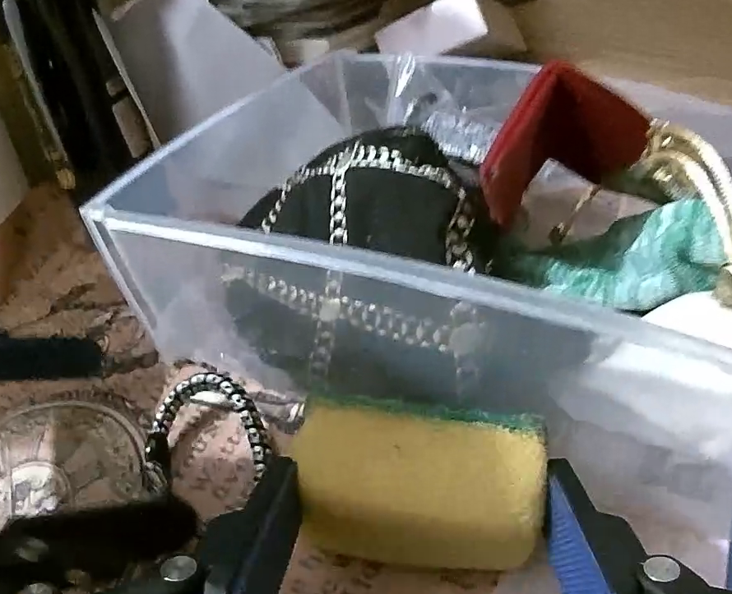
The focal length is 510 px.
Please compare point <449, 135> and point <575, 319> and say which is nearer to the camera.
Answer:
Point <575, 319>
Quick one: depth of point <123, 436> (mm)? No need to be exact.
Answer:
180 millimetres
Using depth, how far is point <456, 338> from point <123, 436> (mm)? No need to be exact.
Answer:
144 millimetres
I need to know which of point <384, 420> and point <486, 81> is farther from the camera.
Answer:
Point <486, 81>
Say the depth of point <214, 92>. (in mm) No need to be exact.
Answer:
288 millimetres
